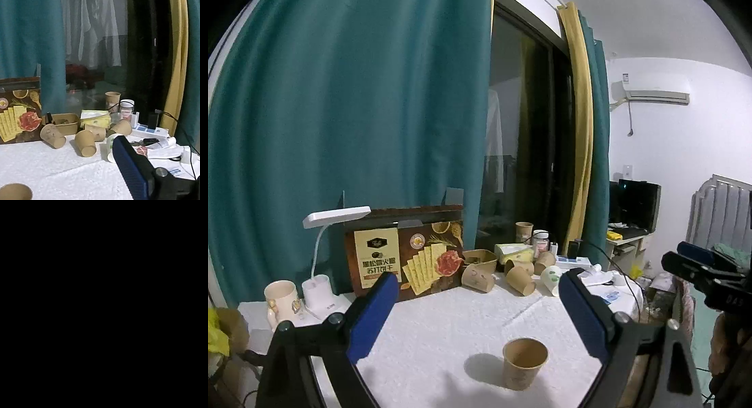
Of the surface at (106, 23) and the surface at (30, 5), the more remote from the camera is the surface at (106, 23).
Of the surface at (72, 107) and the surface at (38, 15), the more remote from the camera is the surface at (72, 107).
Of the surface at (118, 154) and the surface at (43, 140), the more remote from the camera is the surface at (43, 140).
